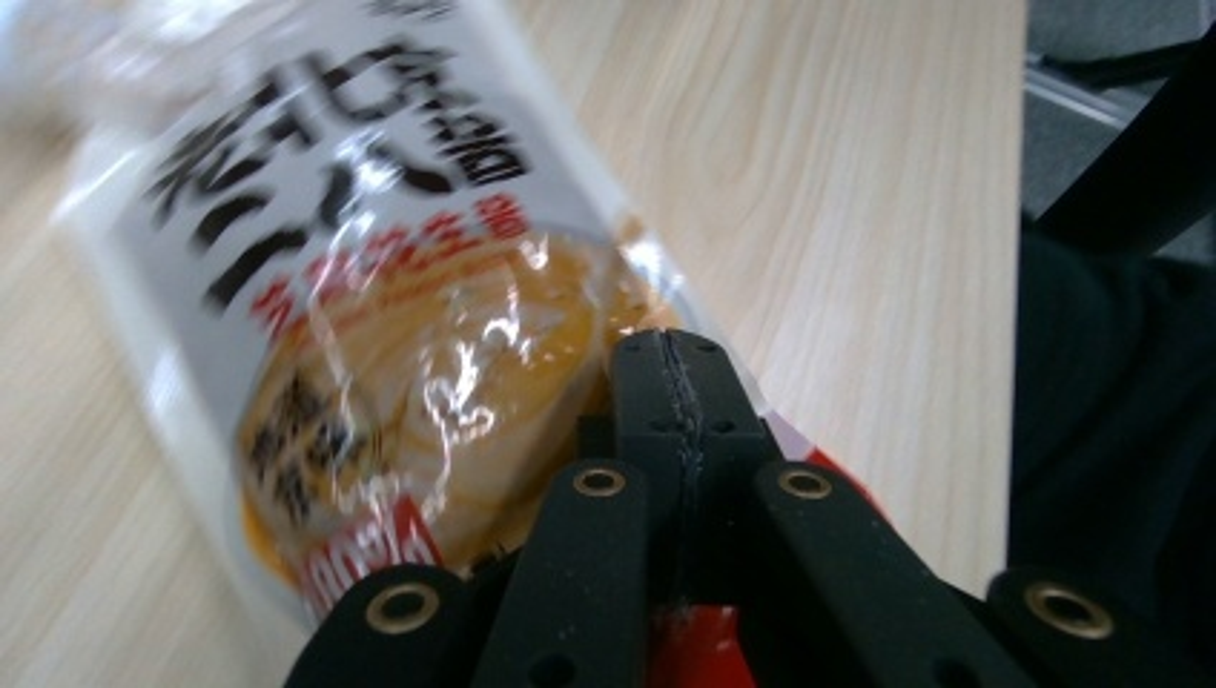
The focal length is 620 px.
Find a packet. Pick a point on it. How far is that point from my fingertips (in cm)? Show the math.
Where the fingertips would meet: pixel (664, 379), depth ≈ 11.2 cm
Packet: pixel (374, 256), depth ≈ 9.7 cm
Ahead = object depth - fingertip depth = 9.7 - 11.2 = -1.5 cm
Right of the fingertips ≈ -4.7 cm
Down from the fingertips ≈ -2.0 cm
Total distance = √(ahead² + right² + down²) = √((-1.5)² + (-4.7)² + (-2.0)²) = 5.3 cm
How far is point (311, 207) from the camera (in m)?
0.099
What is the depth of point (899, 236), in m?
0.138
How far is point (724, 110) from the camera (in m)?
0.144
